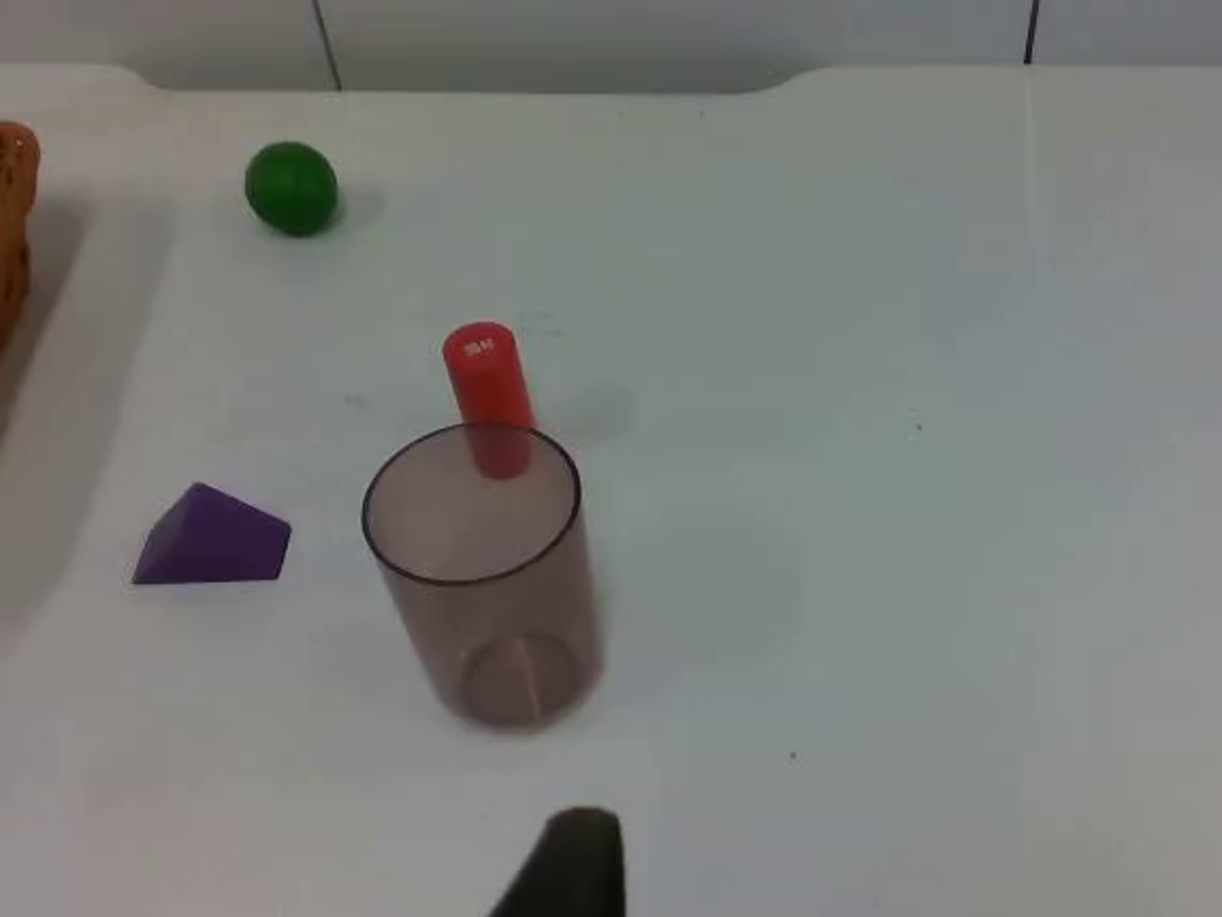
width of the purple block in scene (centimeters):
4
